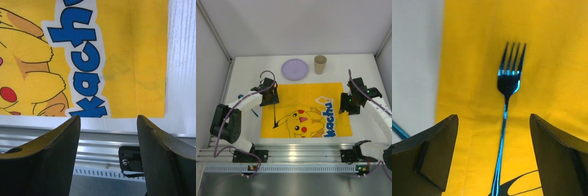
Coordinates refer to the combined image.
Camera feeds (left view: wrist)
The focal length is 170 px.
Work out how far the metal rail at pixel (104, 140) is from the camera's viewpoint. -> 34.1 centimeters.
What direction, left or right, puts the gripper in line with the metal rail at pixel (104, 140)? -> Left, I think.
